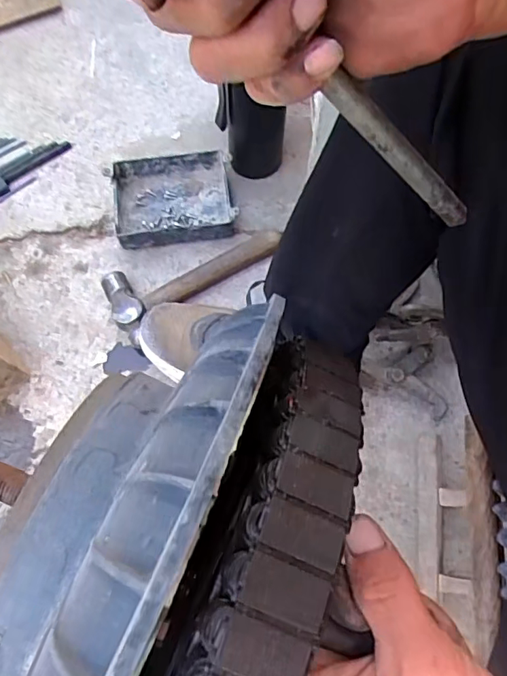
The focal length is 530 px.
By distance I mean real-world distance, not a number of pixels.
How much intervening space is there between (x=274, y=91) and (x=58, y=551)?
16.8 cm

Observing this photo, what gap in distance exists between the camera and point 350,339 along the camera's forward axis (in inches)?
20.34

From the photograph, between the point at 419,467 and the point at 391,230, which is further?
the point at 419,467

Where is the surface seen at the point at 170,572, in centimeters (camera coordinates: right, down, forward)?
(-1.7, 4.8, 10.9)

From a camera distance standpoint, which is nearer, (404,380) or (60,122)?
(404,380)

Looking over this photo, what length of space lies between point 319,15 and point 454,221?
12.5cm

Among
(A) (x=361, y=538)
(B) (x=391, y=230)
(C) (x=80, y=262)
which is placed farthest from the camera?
(C) (x=80, y=262)

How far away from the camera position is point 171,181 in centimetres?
76.4

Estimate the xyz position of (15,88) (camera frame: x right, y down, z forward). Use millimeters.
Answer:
(-361, -379, 798)

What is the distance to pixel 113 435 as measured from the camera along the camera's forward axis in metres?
0.172

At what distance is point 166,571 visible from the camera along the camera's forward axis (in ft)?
0.356

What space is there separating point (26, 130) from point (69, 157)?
0.265 feet

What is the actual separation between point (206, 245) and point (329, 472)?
62.6cm

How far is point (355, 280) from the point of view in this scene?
43.1cm

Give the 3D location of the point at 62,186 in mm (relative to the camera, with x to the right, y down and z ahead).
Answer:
(-277, -220, 765)

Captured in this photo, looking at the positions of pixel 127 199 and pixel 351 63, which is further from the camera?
pixel 127 199

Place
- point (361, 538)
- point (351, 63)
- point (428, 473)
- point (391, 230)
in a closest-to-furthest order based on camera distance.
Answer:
point (351, 63)
point (361, 538)
point (391, 230)
point (428, 473)

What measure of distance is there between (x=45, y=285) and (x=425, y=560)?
1.961 feet

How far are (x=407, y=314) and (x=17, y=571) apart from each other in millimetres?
557

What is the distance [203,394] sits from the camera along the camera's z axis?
150 millimetres

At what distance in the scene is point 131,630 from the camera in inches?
4.13

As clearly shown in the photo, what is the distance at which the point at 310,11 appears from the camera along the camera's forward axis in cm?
17.2

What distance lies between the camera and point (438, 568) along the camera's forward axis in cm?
60.2
